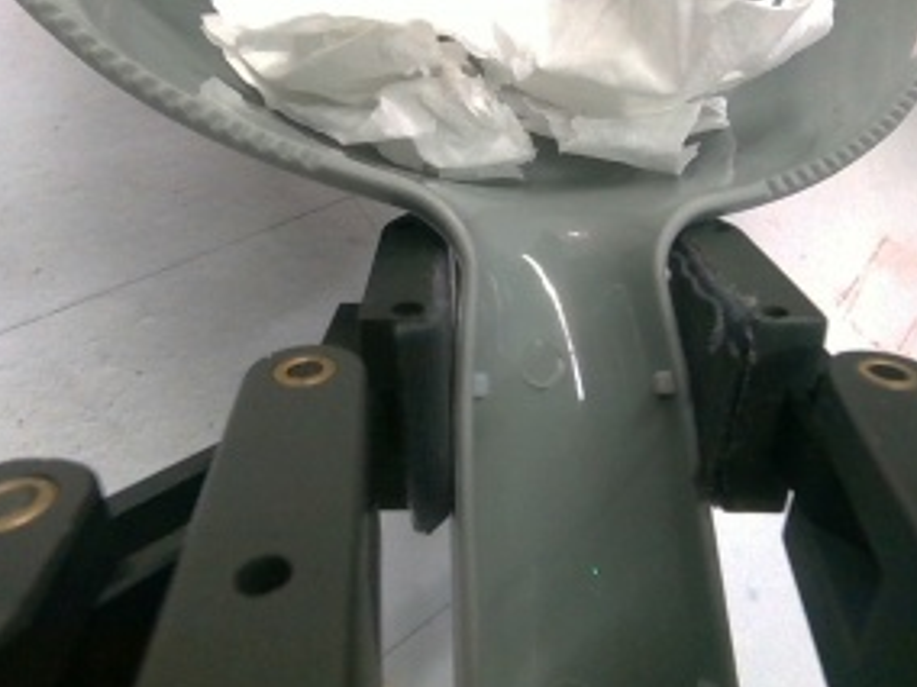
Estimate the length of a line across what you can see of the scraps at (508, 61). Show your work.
True size: about 8.3 cm
Edge pixels: (230, 61), (783, 61)
Size in pixels = 783 - 230 = 553 px
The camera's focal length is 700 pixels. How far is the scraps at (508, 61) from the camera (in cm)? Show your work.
Depth = focal length * true size / size in pixels = 700 * 8.3 / 553 = 10.5 cm
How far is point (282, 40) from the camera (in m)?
0.098
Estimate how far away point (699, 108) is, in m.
0.109
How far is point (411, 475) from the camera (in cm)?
7.9
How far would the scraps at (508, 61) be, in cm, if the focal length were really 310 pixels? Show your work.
Depth = focal length * true size / size in pixels = 310 * 8.3 / 553 = 4.7 cm
